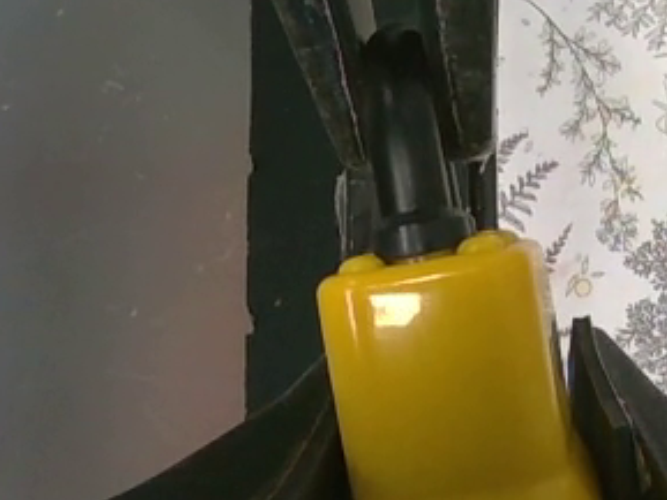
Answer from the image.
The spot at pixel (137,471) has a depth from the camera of 486 millimeters.
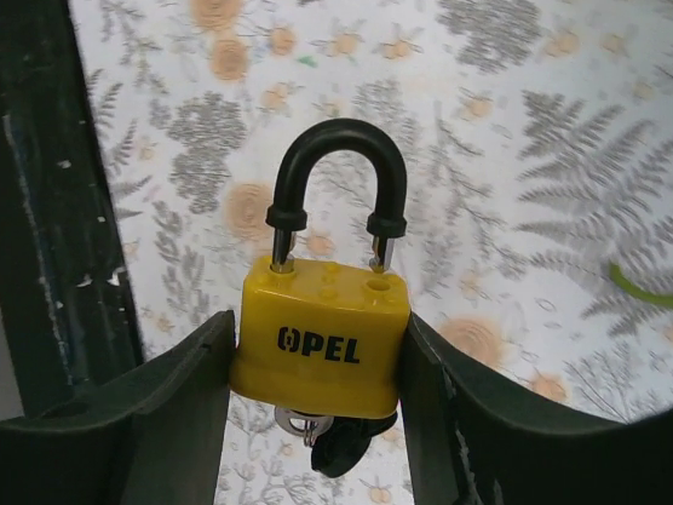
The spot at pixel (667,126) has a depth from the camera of 275 millimeters.
